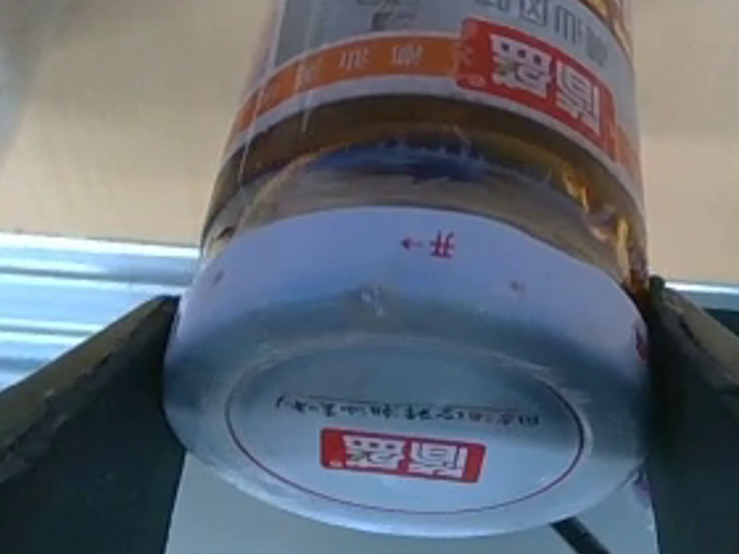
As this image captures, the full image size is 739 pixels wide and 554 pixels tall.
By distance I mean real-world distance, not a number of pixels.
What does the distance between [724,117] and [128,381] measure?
159 mm

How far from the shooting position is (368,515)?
14.4cm

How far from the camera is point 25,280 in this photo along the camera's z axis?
0.30m

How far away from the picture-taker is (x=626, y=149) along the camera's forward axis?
0.14 meters

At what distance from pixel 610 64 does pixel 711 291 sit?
14.5cm

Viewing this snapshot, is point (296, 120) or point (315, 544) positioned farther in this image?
point (315, 544)

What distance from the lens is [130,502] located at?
126 mm

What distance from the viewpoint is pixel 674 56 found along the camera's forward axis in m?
0.22

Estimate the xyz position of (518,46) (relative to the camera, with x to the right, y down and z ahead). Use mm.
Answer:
(20, -31, 135)

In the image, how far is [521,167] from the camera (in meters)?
0.12

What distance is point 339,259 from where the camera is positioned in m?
0.11

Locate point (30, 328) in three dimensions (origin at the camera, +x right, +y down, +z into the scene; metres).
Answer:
(-0.100, 0.015, 0.319)

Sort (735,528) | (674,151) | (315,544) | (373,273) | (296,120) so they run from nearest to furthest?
(735,528) < (373,273) < (296,120) < (674,151) < (315,544)

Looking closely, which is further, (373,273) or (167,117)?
(167,117)

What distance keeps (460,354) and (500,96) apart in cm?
3.5

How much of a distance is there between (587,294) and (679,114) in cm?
12.8

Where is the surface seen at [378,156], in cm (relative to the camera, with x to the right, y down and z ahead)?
(0.1, -1.4, 12.4)

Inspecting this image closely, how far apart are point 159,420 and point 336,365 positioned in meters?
0.03

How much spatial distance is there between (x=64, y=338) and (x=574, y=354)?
0.24 metres

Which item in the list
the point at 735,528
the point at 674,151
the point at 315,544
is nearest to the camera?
the point at 735,528

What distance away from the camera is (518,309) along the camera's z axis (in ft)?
0.37

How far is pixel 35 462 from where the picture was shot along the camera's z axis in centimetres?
10.0
